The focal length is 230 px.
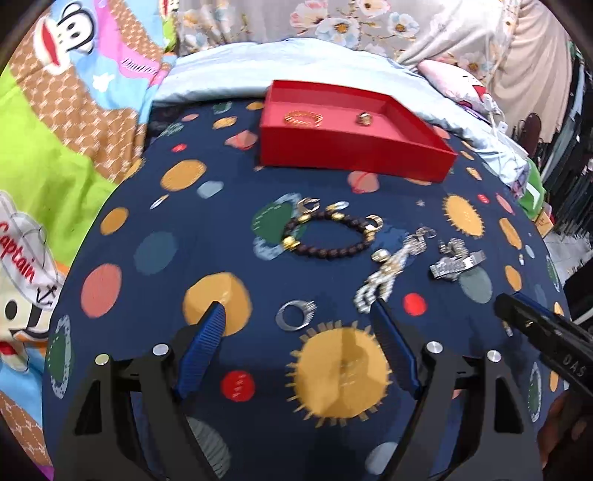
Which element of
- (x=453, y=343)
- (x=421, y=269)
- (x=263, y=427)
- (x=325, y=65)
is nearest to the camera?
(x=263, y=427)

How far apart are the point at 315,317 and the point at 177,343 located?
0.09 metres

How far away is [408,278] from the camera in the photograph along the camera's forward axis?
0.17 m

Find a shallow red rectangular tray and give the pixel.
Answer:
[352,147]

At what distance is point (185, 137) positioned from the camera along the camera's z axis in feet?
0.93

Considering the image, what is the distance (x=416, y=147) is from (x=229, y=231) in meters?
0.22

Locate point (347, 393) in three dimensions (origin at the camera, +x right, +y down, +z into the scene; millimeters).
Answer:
(31, 94, 114)

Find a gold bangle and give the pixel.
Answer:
(302, 119)

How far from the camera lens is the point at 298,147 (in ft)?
0.72

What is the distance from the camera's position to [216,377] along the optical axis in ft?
0.37

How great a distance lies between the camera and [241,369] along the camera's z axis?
11.9cm

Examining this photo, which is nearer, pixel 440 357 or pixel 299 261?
pixel 440 357

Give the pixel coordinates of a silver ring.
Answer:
(295, 314)

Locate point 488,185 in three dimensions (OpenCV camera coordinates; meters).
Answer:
(0.350, -0.100, 0.296)

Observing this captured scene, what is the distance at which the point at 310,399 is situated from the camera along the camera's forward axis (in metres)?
0.11

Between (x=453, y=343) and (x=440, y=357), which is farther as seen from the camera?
(x=453, y=343)

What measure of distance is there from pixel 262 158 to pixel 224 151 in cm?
6.5

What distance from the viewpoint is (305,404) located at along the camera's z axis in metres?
0.11

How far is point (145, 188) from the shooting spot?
20.8cm

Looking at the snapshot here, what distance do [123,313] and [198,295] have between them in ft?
0.21
